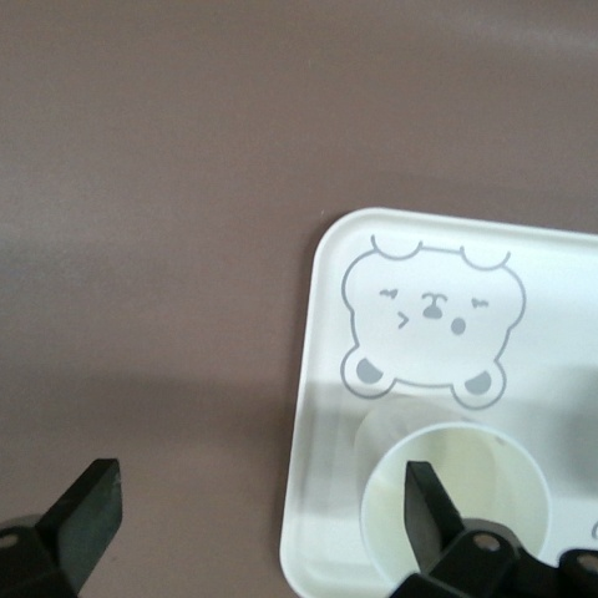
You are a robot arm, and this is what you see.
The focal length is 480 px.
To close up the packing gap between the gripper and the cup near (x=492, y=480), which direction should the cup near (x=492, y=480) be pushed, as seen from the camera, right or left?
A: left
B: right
A
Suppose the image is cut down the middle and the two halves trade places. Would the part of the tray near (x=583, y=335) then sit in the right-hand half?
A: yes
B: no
B
